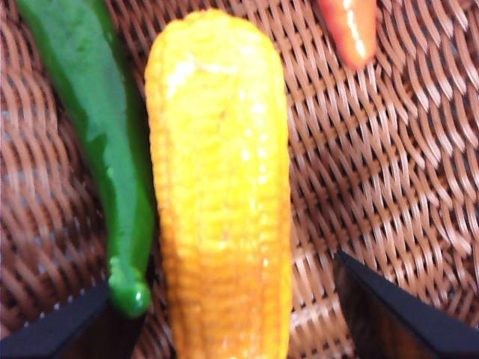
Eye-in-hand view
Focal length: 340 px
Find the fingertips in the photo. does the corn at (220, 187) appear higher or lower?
Higher

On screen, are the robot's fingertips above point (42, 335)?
Yes

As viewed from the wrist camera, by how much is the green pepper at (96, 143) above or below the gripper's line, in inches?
1.7 inches up

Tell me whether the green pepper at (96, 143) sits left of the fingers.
Yes

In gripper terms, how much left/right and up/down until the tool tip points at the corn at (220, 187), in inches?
0.3 inches to the left, 1.3 inches up

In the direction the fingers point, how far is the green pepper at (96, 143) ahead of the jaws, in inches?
Approx. 0.3 inches

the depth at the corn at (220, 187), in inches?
Approx. 4.0 inches

